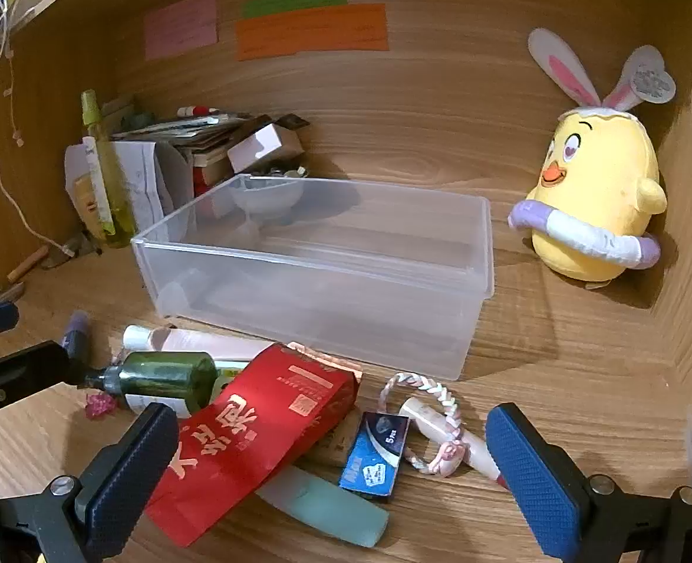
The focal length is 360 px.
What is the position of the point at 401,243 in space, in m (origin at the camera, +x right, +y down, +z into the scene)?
(0.054, -0.038, 0.356)

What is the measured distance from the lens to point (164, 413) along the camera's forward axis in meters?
0.09

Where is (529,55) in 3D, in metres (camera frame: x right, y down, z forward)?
(0.213, -0.263, 0.323)

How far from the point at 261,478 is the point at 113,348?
203mm

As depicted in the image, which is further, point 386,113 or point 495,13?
point 386,113

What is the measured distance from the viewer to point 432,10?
33.0 cm

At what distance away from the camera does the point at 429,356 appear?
0.22 meters

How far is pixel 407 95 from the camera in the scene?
1.309 feet

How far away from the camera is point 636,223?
24.0 cm

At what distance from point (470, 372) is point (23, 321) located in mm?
451

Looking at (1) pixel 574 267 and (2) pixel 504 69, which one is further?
(2) pixel 504 69

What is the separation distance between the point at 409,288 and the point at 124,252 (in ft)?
1.28

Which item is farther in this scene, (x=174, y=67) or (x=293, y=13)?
(x=174, y=67)

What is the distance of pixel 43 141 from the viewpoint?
1.224ft

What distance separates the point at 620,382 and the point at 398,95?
0.38 meters

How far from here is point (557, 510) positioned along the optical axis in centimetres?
5.9

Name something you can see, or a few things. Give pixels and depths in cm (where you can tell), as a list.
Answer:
- braided bracelet [427, 421]
- small blue box [376, 457]: 17.2 cm
- green spray bottle [167, 380]: 18.2 cm
- teal tube [338, 507]: 14.5 cm
- yellow plush chick [597, 191]: 25.0 cm
- red packet [256, 439]: 15.4 cm

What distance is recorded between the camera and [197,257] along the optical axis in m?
0.24
